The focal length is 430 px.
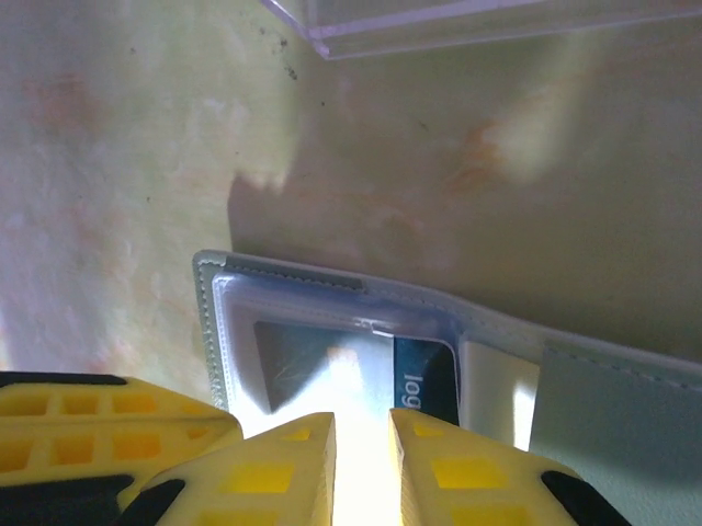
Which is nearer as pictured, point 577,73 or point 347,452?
point 577,73

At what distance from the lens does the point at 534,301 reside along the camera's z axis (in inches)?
3.32

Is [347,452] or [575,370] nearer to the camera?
[575,370]

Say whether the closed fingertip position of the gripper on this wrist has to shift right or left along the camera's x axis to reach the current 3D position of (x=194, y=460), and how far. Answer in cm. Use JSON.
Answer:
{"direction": "left", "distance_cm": 2.8}

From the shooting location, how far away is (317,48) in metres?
0.096

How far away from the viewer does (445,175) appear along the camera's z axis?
0.288 ft

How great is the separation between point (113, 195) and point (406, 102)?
0.419ft

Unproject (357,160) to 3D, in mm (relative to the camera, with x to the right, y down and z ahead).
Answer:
(1, -24, 98)

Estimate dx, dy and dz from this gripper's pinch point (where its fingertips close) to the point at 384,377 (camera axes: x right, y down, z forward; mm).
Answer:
(5, -12, 0)

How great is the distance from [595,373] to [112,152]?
0.165m

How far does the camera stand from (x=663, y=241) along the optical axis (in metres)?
0.070

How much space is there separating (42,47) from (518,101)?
181 mm

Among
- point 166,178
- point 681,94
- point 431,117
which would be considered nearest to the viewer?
point 681,94

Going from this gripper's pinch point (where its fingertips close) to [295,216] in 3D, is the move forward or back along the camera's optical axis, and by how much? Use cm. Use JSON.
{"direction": "forward", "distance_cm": 2.1}

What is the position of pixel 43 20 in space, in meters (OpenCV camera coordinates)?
(-0.115, -0.090, 0.157)

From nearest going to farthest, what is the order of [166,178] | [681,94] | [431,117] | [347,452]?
1. [681,94]
2. [431,117]
3. [347,452]
4. [166,178]

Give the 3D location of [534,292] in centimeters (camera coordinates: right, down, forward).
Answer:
(3.6, 0.6, 8.4)

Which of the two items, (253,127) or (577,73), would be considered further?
(253,127)

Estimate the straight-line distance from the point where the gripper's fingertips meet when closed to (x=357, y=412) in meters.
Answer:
0.008

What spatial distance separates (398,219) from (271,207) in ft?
0.129

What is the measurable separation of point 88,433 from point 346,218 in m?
0.077

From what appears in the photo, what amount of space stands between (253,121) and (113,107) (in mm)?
69

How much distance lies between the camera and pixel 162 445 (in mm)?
99

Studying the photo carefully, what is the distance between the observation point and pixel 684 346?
7.2 cm

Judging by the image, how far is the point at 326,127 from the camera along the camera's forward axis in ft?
0.330

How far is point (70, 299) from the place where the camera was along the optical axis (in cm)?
21.4

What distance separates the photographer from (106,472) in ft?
0.282
